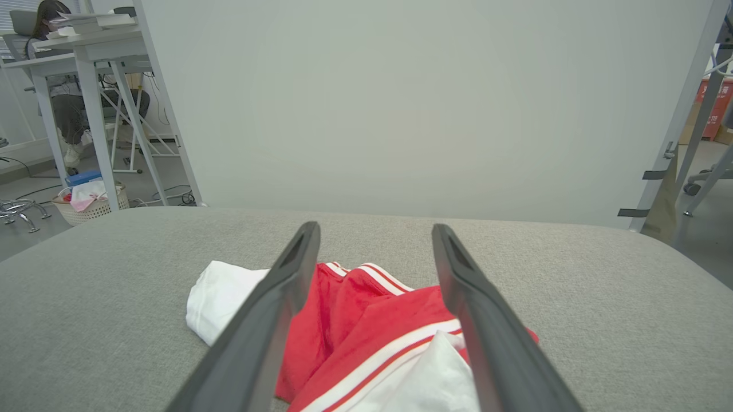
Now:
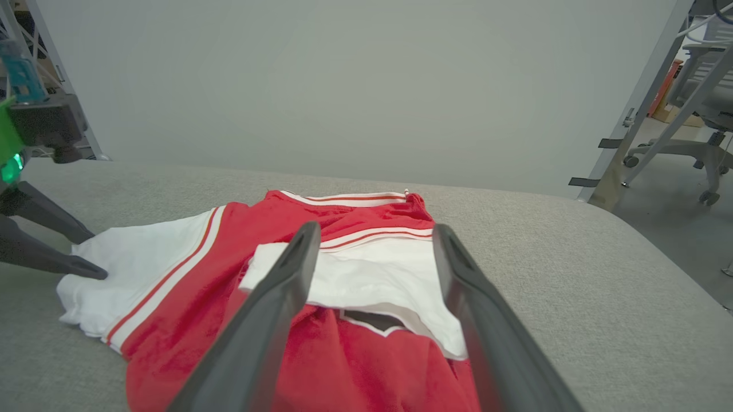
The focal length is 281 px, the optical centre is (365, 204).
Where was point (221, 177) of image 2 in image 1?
[312, 217]
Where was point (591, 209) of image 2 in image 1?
[636, 237]
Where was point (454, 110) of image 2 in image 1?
[498, 153]
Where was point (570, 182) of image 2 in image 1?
[619, 213]
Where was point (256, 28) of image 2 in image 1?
[330, 100]
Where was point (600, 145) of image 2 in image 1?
[644, 177]
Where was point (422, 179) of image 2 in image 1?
[477, 216]
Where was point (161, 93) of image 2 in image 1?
[253, 152]
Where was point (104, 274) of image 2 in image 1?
hidden
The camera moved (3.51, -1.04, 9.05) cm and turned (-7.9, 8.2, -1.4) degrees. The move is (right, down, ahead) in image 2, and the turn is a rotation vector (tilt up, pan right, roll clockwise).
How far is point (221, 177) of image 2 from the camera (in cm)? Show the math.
In image 1: (312, 217)
Lens distortion: small
With the camera's turn undone = (312, 217) rotated by (7.9, -8.2, 1.4) degrees = (269, 176)
Parallax in x = 269 − 221 = 48 px
Pixels from centre = 269 − 365 = -96 px
Depth = (focal length × move right − pixels from centre × move ahead) ÷ parallax = (281 × 3.51 − (-96) × 9.05) ÷ 48 = (986.31 − (-868.8)) ÷ 48 = 1855.11 ÷ 48 = 38.6 cm
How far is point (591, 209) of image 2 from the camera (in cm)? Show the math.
In image 1: (636, 237)
Lens distortion: too large to triangulate
Estimated depth ≈ 39.3 cm
